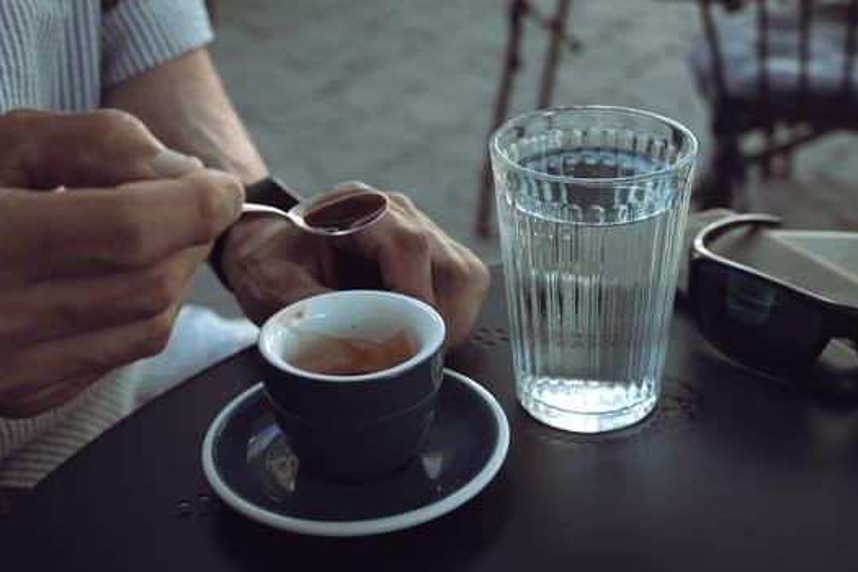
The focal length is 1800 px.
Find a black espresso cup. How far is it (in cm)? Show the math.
Position in the image: (353, 379)
Edges: (340, 479), (365, 291)
Size in the image = sqrt((365 - 340)**2 + (479 - 291)**2) = 190 px
Actual size ~ 6.7 cm
Distance = focal length * actual size / size in the image = 1800 * 6.7 / 190 = 63.5 cm
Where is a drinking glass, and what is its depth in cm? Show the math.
Position in the image: (592, 257)
Edges: (585, 430), (595, 107)
Size in the image = sqrt((595 - 585)**2 + (430 - 107)**2) = 323 px
Actual size ~ 12.3 cm
Distance = focal length * actual size / size in the image = 1800 * 12.3 / 323 = 68.5 cm
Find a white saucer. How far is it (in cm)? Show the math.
Position in the image: (365, 504)
Edges: (208, 478), (505, 455)
Size in the image = sqrt((505 - 208)**2 + (478 - 455)**2) = 298 px
Actual size ~ 10.7 cm
Distance = focal length * actual size / size in the image = 1800 * 10.7 / 298 = 64.6 cm
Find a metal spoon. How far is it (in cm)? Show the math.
Position in the image: (330, 211)
Edges: (242, 213), (388, 205)
Size in the image = sqrt((388 - 242)**2 + (213 - 205)**2) = 146 px
Actual size ~ 5.9 cm
Distance = focal length * actual size / size in the image = 1800 * 5.9 / 146 = 72.7 cm
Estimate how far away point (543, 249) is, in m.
0.67
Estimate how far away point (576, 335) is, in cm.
68.6
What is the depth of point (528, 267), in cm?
67.9
